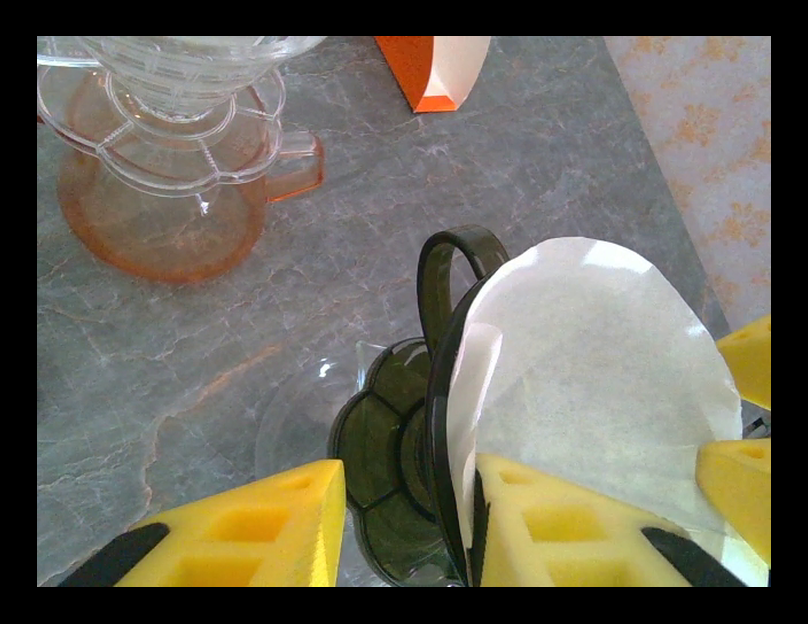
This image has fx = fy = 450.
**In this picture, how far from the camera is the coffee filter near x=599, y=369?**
13.8 cm

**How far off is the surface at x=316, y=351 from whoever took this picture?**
28.4 cm

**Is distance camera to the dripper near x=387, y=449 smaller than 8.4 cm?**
no

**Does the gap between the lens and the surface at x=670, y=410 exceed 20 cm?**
no

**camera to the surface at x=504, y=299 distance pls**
11.0 cm

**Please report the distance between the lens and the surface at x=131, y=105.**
17.7 cm

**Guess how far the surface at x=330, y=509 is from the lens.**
7.8 cm

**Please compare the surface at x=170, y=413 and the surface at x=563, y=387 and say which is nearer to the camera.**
the surface at x=563, y=387

